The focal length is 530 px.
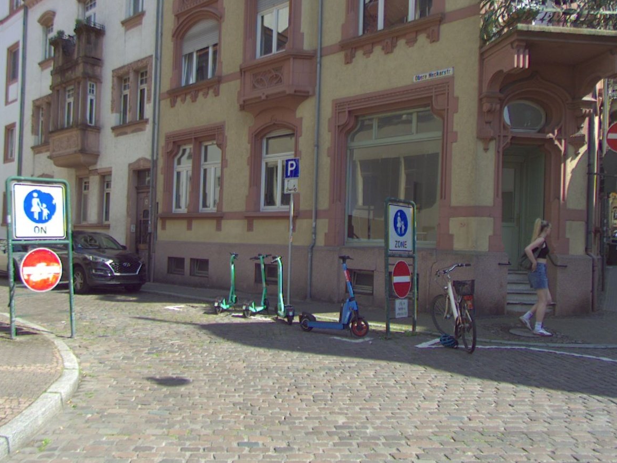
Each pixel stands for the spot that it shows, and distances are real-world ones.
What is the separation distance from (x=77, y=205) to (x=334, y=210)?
12.1 metres

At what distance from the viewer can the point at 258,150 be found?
1390 cm

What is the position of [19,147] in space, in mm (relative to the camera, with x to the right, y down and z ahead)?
(-13239, -3727, 22635)

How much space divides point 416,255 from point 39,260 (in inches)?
280

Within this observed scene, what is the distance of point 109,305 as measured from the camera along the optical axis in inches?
435

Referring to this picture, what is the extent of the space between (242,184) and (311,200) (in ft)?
7.56

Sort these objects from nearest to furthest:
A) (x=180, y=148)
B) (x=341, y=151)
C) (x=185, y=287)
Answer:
(x=341, y=151) < (x=185, y=287) < (x=180, y=148)

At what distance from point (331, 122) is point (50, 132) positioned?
12.5 m

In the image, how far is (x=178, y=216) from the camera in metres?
15.4

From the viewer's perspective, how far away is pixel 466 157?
1050 centimetres

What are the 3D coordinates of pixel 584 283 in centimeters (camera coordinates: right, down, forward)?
(508, 93, 1061)

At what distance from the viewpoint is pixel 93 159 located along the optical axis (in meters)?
18.5

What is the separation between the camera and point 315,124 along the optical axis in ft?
41.4

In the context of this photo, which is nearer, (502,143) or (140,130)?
(502,143)

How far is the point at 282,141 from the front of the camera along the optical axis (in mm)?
16431

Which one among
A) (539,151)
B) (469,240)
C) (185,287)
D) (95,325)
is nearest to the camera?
(95,325)

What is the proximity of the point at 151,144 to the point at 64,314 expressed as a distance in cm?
846

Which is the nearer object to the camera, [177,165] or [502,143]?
[502,143]

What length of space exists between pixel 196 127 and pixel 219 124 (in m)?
0.93

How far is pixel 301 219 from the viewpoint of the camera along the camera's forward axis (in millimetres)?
12819

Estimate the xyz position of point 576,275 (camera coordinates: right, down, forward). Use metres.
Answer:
(4.93, 0.79, 10.59)

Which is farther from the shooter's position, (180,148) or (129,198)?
(129,198)

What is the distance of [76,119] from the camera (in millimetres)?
18453
